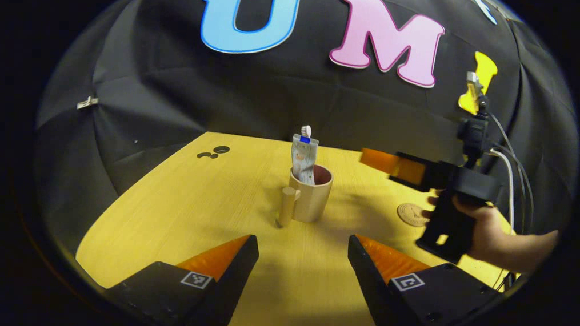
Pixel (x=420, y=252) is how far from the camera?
9.6in

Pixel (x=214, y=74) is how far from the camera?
19.0in

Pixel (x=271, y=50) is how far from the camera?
16.4in

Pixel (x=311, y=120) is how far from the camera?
22.3in

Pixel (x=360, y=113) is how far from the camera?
20.4in

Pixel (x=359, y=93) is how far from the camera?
18.6in

